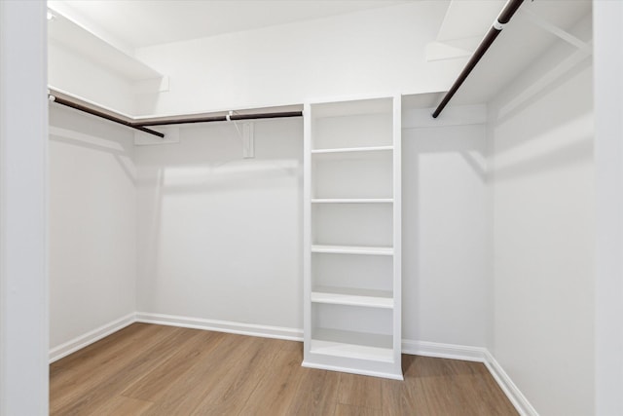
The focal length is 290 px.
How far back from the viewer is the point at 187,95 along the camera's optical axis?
2.57 metres

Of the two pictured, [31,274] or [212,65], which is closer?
[31,274]

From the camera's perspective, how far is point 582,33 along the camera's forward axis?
1123 mm

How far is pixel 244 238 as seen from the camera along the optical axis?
246 centimetres

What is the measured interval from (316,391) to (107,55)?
287 centimetres

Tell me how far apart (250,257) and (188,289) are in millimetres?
691

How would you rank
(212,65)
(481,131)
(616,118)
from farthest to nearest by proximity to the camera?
(212,65)
(481,131)
(616,118)

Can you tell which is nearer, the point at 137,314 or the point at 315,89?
the point at 315,89

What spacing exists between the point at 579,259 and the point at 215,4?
263 centimetres

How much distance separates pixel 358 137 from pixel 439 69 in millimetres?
734

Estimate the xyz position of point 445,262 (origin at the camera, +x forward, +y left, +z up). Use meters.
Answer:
(2.10, -0.98, -0.40)

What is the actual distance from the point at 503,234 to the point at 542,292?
483mm

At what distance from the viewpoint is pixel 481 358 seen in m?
2.03

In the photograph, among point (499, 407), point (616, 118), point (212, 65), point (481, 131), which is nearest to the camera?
point (616, 118)

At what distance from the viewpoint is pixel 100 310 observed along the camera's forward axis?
2.39 meters

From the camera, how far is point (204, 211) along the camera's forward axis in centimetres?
255

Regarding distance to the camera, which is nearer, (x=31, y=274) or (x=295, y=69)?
(x=31, y=274)

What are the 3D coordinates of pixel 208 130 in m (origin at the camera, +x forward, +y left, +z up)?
(2.54, 0.91, 0.69)

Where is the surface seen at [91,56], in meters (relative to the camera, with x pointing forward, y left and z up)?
(2.25, 1.73, 1.19)

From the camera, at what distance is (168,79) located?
2.60 meters

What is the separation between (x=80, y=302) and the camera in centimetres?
222

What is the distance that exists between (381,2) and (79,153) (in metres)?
2.54

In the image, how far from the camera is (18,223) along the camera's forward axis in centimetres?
36
